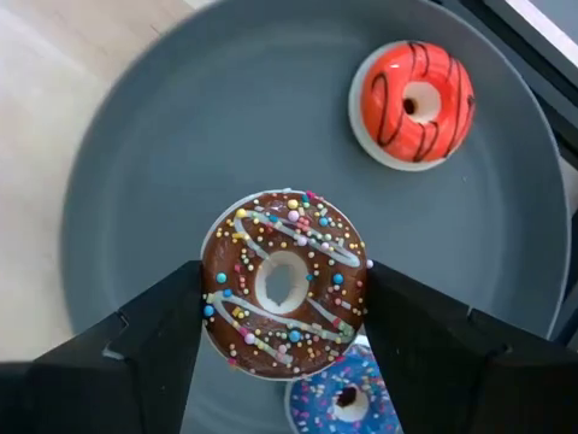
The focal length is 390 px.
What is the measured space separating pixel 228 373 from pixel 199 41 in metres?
0.130

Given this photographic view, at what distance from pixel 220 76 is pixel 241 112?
0.016 meters

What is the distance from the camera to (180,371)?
0.258 ft

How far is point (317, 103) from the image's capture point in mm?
161

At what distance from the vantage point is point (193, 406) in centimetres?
15.7

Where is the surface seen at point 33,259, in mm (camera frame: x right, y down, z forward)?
(-99, 17, 142)

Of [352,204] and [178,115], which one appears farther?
[352,204]

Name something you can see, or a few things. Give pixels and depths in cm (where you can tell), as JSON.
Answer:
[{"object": "grey plate", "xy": [147, 158], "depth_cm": 14.5}, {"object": "brown sprinkled donut", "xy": [287, 286]}]

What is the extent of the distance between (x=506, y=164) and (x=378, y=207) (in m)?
0.058

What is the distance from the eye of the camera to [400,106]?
14.7 cm

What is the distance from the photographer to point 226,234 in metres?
0.098

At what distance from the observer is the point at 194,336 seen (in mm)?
90

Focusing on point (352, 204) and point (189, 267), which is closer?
point (189, 267)

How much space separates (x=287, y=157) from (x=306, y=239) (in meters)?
0.067

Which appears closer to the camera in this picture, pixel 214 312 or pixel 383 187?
pixel 214 312

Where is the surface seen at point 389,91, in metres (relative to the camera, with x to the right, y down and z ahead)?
(0.036, -0.046, 0.147)

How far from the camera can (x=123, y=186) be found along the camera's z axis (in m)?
0.143

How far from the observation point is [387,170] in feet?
0.558
